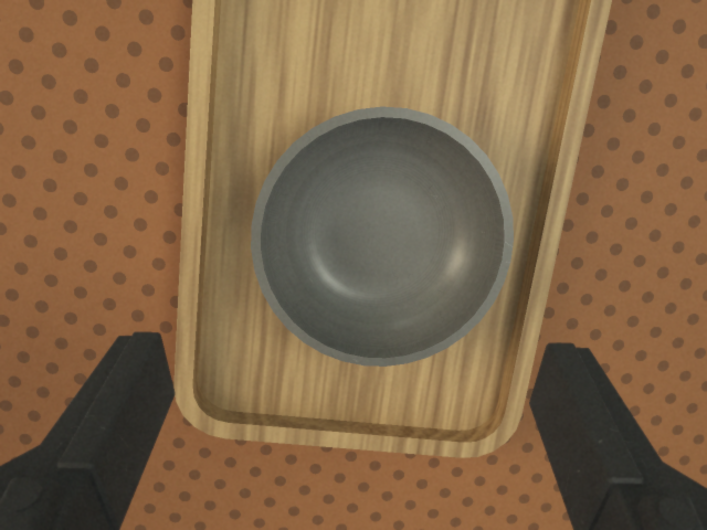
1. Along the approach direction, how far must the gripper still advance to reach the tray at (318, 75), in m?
Still 0.099 metres.
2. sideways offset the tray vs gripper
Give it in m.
It comes to 0.013 metres left.
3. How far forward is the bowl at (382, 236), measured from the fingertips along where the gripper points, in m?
0.079 metres.
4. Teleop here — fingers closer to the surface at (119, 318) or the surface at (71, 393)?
Should be the surface at (119, 318).
